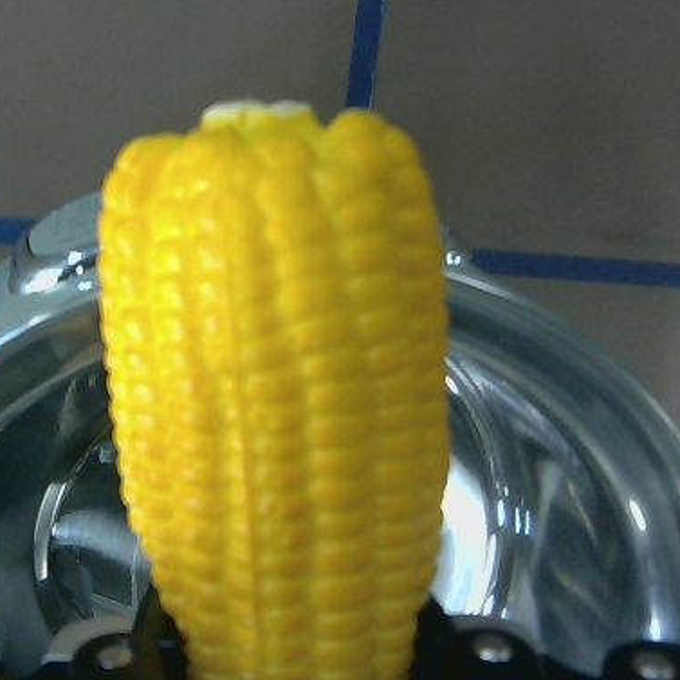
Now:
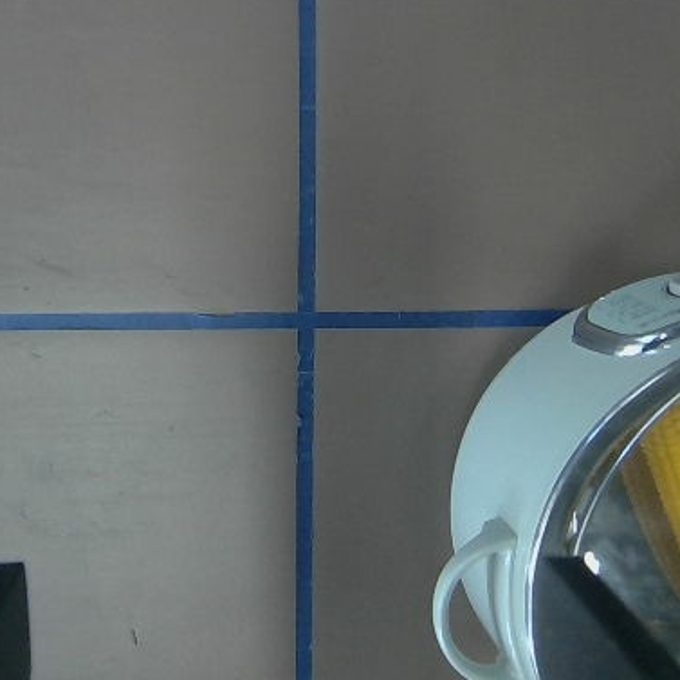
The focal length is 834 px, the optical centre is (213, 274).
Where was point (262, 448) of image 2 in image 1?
out of view
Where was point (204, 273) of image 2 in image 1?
out of view
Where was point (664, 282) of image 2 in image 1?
hidden
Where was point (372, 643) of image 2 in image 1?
out of view
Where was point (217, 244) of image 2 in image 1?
out of view
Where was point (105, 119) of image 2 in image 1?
out of view
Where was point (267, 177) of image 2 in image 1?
out of view
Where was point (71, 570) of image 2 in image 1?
out of view
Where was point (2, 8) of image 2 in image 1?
out of view
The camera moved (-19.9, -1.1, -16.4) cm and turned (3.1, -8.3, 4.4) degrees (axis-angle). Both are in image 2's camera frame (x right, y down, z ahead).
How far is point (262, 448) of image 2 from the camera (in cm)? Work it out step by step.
Match in image 1: out of view, so can't triangulate
Depth ≈ 49.4 cm
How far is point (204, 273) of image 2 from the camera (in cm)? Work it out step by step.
Match in image 1: out of view, so can't triangulate
Depth ≈ 48.3 cm
